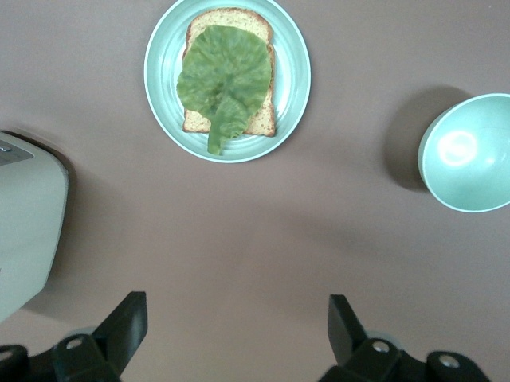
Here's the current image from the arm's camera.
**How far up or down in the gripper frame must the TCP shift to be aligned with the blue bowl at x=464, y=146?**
Up 10.2 cm

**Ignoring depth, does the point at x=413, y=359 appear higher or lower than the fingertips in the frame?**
Lower

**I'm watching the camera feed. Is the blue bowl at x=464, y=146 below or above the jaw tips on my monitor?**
Above

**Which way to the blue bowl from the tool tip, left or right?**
Right

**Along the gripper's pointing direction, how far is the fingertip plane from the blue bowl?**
22.8 cm

